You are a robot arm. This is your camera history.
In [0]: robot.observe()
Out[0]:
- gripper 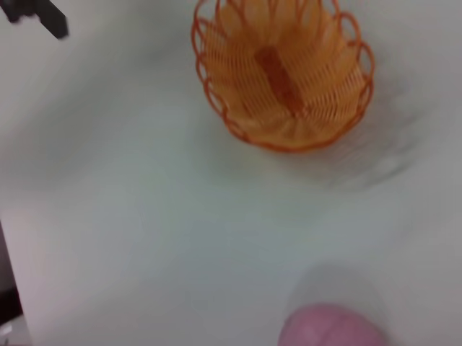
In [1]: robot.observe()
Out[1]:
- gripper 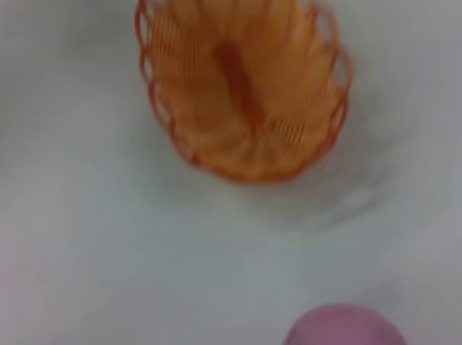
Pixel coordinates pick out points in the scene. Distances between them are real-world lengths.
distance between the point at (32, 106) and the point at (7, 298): 13.9 centimetres.
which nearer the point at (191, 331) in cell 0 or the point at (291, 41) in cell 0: The point at (191, 331) in cell 0.
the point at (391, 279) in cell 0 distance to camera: 29.1 centimetres.
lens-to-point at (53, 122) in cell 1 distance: 34.7 centimetres.
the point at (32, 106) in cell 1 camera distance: 35.4 centimetres.
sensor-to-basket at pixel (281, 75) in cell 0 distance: 36.4 centimetres.
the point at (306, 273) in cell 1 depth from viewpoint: 28.8 centimetres.
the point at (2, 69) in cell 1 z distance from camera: 36.9 centimetres.
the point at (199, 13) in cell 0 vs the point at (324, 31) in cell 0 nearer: The point at (324, 31) in cell 0.
